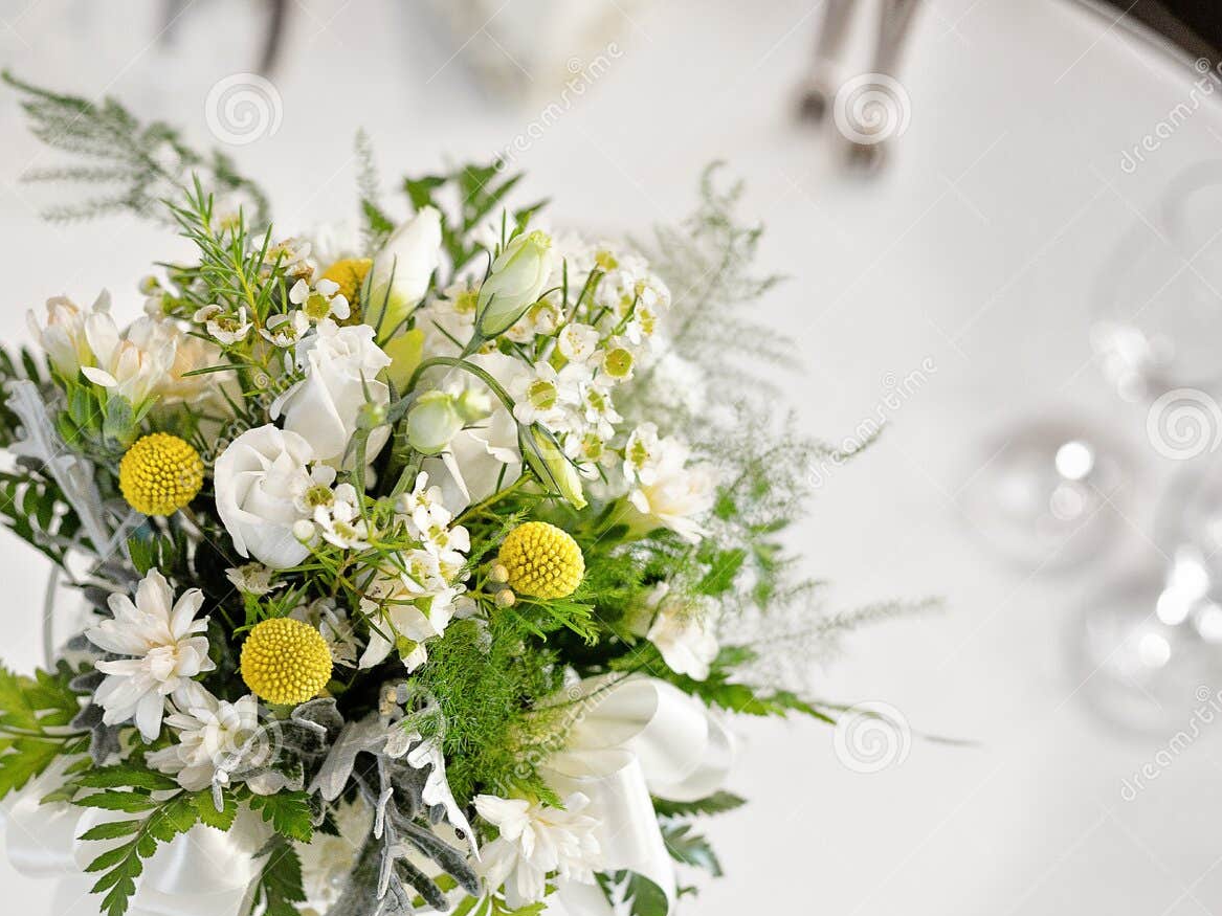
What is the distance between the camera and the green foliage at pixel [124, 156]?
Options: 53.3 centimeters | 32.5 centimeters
53.3 centimeters
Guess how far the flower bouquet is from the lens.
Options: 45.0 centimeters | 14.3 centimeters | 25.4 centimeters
45.0 centimeters
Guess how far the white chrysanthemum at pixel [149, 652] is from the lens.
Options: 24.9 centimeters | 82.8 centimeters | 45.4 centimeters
45.4 centimeters
